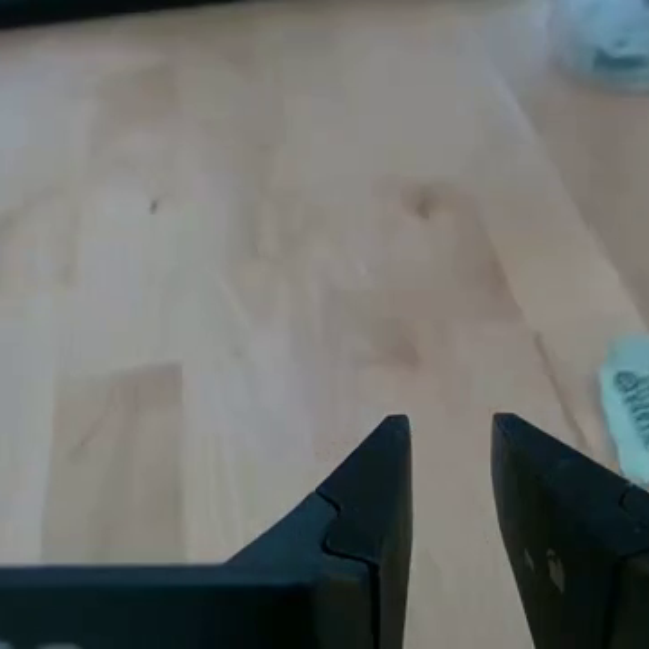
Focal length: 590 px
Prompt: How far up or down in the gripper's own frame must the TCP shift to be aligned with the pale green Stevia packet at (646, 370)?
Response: down: 0.033 metres

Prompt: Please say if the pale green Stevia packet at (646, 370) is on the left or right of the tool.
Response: right

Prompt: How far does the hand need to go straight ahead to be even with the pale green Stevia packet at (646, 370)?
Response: 0.103 metres

